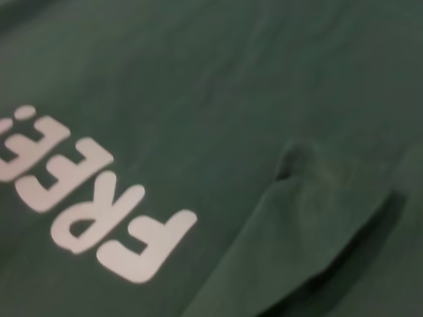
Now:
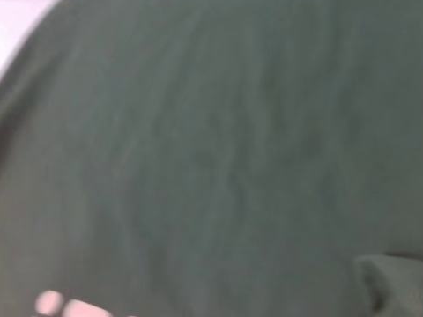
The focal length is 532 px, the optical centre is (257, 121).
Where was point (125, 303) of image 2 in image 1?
[87, 127]
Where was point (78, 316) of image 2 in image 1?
[45, 127]
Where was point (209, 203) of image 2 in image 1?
[184, 88]
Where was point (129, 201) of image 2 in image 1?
[122, 69]
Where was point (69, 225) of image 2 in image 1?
[65, 71]
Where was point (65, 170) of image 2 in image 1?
[80, 36]
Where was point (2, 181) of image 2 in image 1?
[24, 29]
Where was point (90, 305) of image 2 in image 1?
[58, 122]
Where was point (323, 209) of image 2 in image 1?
[271, 114]
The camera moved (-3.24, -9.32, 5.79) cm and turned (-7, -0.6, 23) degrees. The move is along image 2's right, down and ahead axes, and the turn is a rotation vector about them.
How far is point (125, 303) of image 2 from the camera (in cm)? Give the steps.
Match in image 1: (87, 127)
Lens distortion: small
With the camera's turn undone = (87, 127) rotated by (7, 0.6, -23) degrees = (96, 128)
Parallax in y = 128 - 303 = -175 px
Pixels from centre = 128 - 121 = 7 px
Depth = (focal length * move down - pixels from centre * move ahead) / parallax = (532 * (-9.32) - 7 * 5.79) / (-175) = (-4958.24 - 40.53) / (-175) = -4998.77 / (-175) = 28.6 cm
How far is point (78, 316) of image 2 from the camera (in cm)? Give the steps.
Match in image 1: (45, 127)
Lens distortion: small
With the camera's turn undone = (45, 127) rotated by (7, 0.6, -23) degrees = (58, 145)
Parallax in y = 145 - 316 = -171 px
Pixels from centre = 145 - 121 = 24 px
Depth = (focal length * move down - pixels from centre * move ahead) / parallax = (532 * (-9.32) - 24 * 5.79) / (-171) = (-4958.24 - 138.96) / (-171) = -5097.2 / (-171) = 29.8 cm
